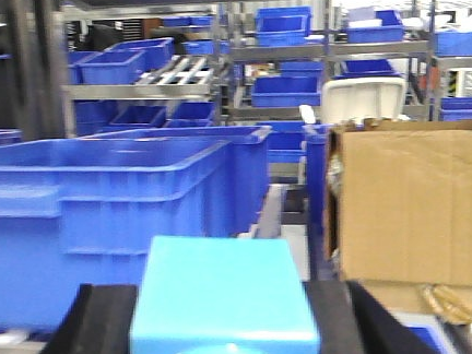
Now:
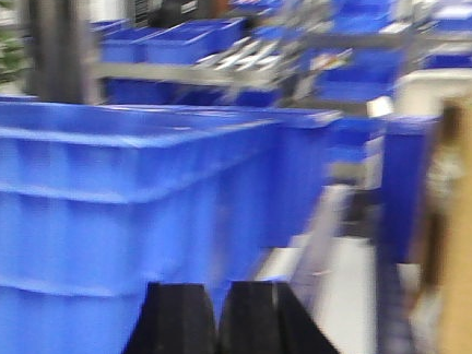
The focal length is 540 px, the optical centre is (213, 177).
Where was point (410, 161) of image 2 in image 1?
[324, 162]
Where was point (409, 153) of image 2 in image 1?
[322, 156]
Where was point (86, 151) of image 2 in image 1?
[147, 175]
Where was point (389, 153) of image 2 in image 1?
[310, 159]
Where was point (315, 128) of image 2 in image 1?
[256, 143]
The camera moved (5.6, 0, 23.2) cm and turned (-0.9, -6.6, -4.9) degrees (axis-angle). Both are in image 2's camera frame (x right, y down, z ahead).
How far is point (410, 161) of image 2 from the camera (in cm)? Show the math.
Match in image 1: (324, 162)
Lens distortion: small
With the camera's turn undone = (324, 162) rotated by (0.9, 6.6, 4.9) degrees = (392, 165)
Parallax in x = 392 - 410 = -18 px
Pixels from centre = 392 - 213 = 179 px
Depth = (focal length * move right - pixels from centre * move ahead) / parallax = (540 * 5.6 - 179 * 23.2) / (-18) = (3024 - 4152.8) / (-18) = -1128.8 / (-18) = 62.7 cm
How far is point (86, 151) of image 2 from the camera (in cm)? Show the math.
Match in image 1: (147, 175)
Lens distortion: small
With the camera's turn undone = (147, 175) rotated by (0.9, 6.6, 4.9) degrees = (210, 164)
Parallax in x = 210 - 86 = 124 px
Pixels from centre = 210 - 213 = -3 px
Depth = (focal length * move right - pixels from centre * move ahead) / parallax = (540 * 5.6 - (-3) * 23.2) / 124 = (3024 - (-69.6)) / 124 = 3093.6 / 124 = 24.9 cm
